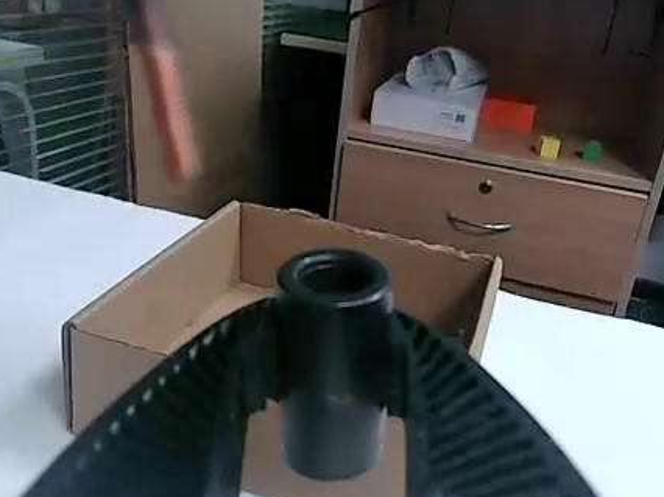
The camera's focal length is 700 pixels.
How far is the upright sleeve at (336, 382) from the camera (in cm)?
12.4
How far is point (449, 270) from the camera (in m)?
0.38
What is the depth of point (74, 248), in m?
0.44
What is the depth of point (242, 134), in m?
1.63
